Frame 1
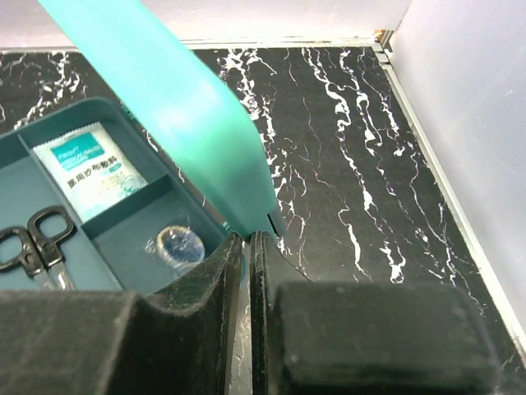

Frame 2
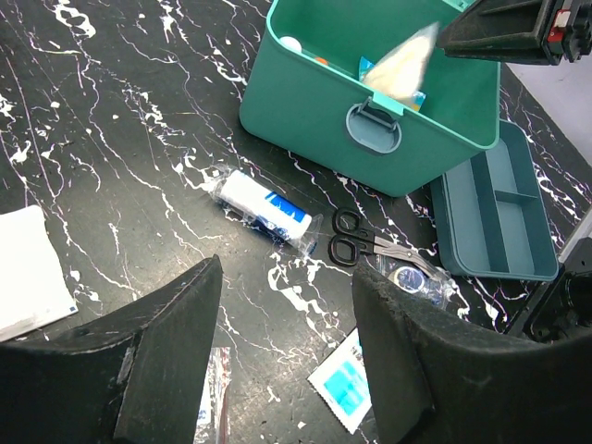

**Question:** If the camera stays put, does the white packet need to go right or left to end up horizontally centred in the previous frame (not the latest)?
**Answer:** right

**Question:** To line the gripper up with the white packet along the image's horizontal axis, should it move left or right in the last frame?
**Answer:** right

